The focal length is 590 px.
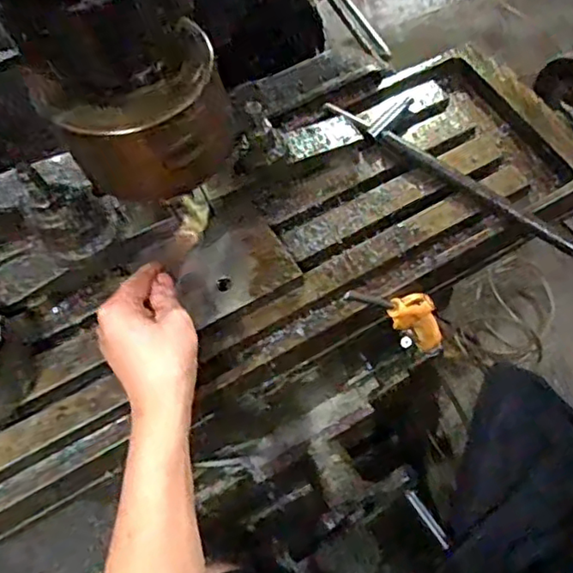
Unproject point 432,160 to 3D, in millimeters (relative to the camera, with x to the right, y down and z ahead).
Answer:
(153, -130, 600)

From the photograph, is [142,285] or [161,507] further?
[142,285]

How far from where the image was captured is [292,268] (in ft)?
1.798

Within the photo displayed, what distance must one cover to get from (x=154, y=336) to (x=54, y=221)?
14.6 centimetres

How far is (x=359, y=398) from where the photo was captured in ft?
2.209

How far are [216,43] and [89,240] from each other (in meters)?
0.317

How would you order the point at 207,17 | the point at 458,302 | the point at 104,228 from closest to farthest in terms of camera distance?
the point at 104,228, the point at 207,17, the point at 458,302

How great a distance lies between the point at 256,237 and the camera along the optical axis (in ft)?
1.872

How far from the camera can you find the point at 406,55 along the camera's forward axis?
7.066 feet

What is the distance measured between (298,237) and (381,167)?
12.1 cm

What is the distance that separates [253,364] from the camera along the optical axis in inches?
20.98

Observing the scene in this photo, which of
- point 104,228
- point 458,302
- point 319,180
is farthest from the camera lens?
point 458,302

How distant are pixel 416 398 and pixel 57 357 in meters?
0.811

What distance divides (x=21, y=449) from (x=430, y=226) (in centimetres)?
40.3

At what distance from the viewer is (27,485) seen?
0.518m

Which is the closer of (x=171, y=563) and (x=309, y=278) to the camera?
(x=171, y=563)

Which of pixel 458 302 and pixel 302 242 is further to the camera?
pixel 458 302

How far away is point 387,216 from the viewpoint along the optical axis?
58.7 centimetres

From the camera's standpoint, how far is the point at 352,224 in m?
0.585

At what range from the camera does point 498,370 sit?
0.758 meters

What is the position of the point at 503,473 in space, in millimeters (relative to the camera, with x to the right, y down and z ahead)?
(235, 204, 602)

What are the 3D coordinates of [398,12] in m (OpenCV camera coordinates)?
(0.392, -0.933, 2.028)

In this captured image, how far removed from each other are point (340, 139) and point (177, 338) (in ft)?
0.889
